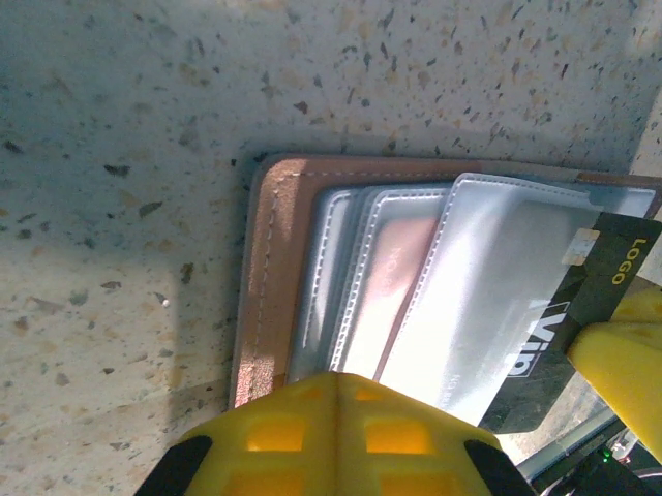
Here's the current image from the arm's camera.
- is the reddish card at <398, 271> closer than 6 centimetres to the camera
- No
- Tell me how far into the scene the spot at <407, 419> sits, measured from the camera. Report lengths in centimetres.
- 6.9 centimetres
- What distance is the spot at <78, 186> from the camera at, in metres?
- 0.057 metres
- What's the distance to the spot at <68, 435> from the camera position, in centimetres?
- 7.5 centimetres
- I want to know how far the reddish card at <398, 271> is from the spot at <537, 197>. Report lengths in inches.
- 1.5 inches
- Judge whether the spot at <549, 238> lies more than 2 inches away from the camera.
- Yes
